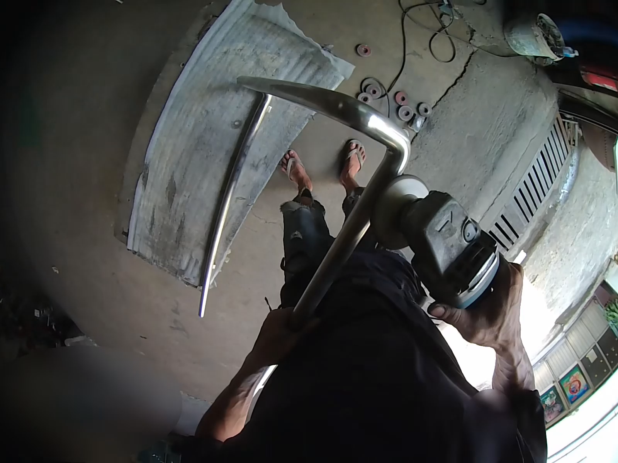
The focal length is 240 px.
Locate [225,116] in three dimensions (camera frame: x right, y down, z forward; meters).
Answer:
(-0.218, -0.299, 0.534)

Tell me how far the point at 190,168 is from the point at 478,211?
5.094ft

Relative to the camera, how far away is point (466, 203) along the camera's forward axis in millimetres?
1209

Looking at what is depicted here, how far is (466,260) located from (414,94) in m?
1.22

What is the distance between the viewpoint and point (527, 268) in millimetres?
1738

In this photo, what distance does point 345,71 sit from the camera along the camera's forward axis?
44.0cm

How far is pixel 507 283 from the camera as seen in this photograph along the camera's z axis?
158mm

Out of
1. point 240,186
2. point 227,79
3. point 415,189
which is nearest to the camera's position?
point 415,189

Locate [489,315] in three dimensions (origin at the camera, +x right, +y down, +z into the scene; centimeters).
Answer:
(16.6, 7.5, 16.2)

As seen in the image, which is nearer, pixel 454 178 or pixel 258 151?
pixel 258 151

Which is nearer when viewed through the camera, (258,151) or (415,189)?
(415,189)

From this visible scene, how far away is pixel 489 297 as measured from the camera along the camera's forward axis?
16.7 centimetres

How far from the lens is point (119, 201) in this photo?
64.1 centimetres

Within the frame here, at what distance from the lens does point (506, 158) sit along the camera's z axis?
3.467 feet

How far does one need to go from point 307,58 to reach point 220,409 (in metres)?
0.75

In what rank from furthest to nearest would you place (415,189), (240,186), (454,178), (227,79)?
1. (454,178)
2. (240,186)
3. (227,79)
4. (415,189)

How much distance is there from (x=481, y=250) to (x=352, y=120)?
0.495 ft

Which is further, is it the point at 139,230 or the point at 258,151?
the point at 139,230

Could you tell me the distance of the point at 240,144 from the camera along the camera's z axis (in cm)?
56.6

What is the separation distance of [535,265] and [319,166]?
8.578 ft

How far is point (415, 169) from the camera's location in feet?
3.94

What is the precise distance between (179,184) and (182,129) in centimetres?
16.1

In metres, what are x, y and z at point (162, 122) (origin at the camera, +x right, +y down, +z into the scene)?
(-0.417, -0.313, 0.525)
